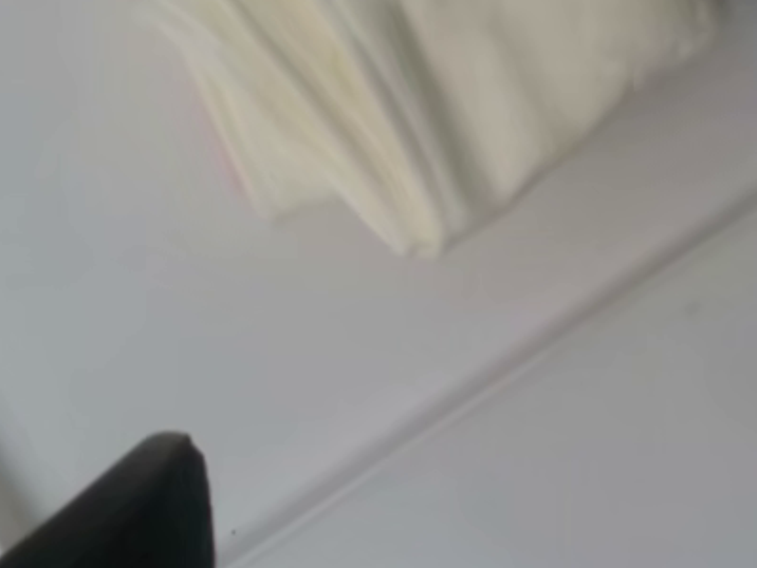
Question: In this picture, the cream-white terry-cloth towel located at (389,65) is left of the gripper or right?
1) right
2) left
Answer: 2

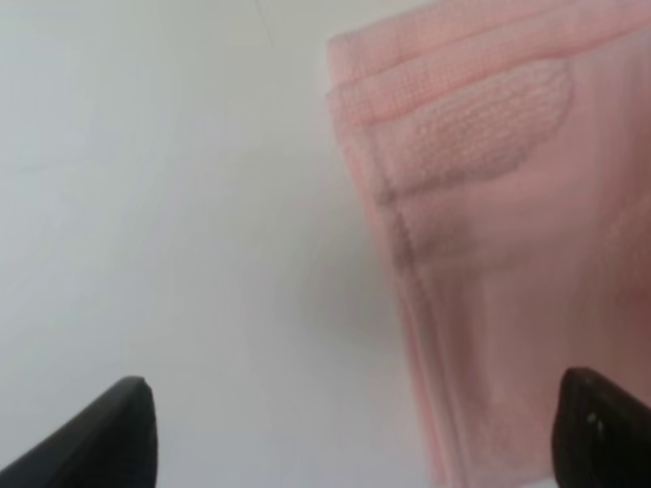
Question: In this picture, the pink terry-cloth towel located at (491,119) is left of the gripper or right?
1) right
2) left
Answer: 1

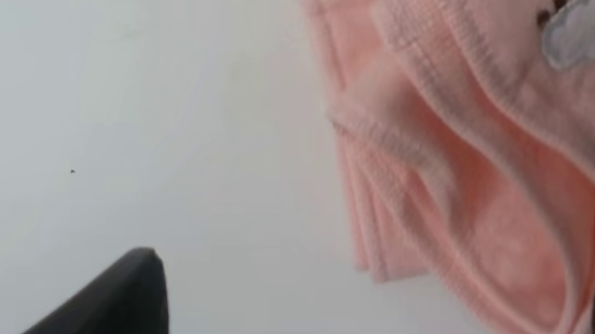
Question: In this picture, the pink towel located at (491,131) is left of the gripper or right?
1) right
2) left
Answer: 1

